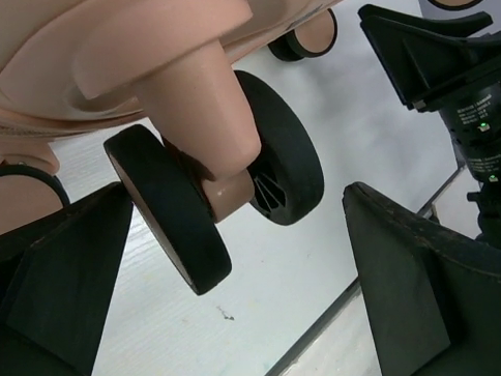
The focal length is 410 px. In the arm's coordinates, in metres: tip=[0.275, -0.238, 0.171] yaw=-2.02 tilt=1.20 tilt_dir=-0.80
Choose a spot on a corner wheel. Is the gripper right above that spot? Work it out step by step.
Corner wheel: pixel (3, 198)
Where the gripper would land: (237, 186)
Offset right in the image: about -0.054 m
Offset up in the image: about -0.001 m
Image right, in the arm's axes = (cos(yaw), sin(yaw)) = (cos(-2.02), sin(-2.02)) = (-0.434, -0.901)
Image up, in the arm's axes = (-sin(yaw), cos(yaw)) = (0.901, -0.434)
Move = offset right * image right + offset up * image up = -0.054 * (-0.434, -0.901) + (-0.001) * (0.901, -0.434) = (0.023, 0.049) m
Target = tip + move = (0.275, -0.238) + (0.023, 0.049) = (0.298, -0.189) m
Length of the move = sqrt(0.023^2 + 0.049^2) = 0.054 m
Lined up (within 0.02 m)? 0.054 >= 0.02, so no
